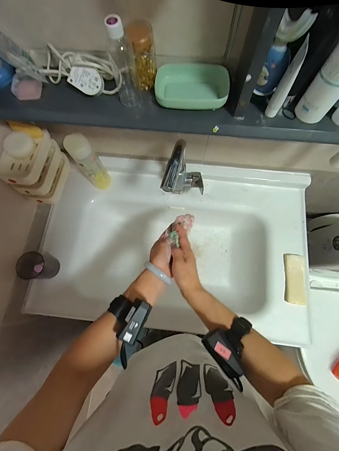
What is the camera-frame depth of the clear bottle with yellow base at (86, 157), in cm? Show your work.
Edge pixels: (68, 134), (108, 187)
Physical size parallel to the image plane ≈ 19.3 cm
Size in the image = √((108 − 68)² + (187 − 134)²) = 66 px
Focal length ≈ 210 px
Depth = focal length × physical size / size in the image = 210 × 19.3 / 66 = 61.4 cm
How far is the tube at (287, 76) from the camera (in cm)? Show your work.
Edge pixels: (309, 34), (265, 116)
Physical size parallel to the image plane ≈ 13.8 cm
Size in the image = √((309 − 265)² + (116 − 34)²) = 93 px
Depth = focal length × physical size / size in the image = 210 × 13.8 / 93 = 31.2 cm
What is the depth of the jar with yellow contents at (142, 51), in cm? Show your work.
Edge pixels: (135, 20), (152, 88)
Physical size parallel to the image plane ≈ 11.5 cm
Size in the image = √((152 − 135)² + (88 − 20)²) = 70 px
Depth = focal length × physical size / size in the image = 210 × 11.5 / 70 = 34.5 cm
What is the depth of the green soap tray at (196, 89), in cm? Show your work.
Edge pixels: (154, 86), (229, 86)
Physical size parallel to the image plane ≈ 13.3 cm
Size in the image = 229 − 154 = 75 px
Depth = focal length × physical size / size in the image = 210 × 13.3 / 75 = 37.2 cm
